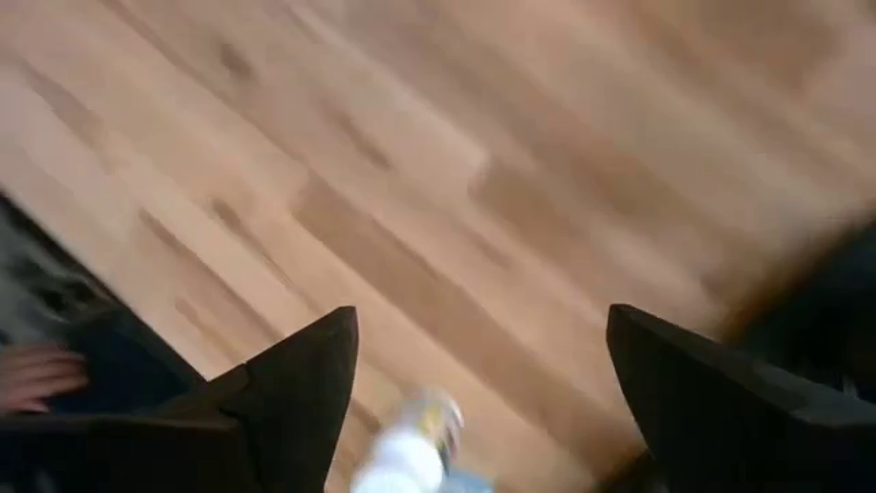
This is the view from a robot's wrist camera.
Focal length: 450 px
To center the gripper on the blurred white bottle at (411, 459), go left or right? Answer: left
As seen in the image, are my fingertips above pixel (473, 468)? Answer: yes
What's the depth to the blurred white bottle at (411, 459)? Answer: about 10.2 inches
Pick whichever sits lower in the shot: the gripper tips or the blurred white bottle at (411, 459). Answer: the blurred white bottle at (411, 459)
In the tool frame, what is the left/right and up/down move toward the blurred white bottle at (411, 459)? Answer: left by 1.3 inches, down by 5.9 inches
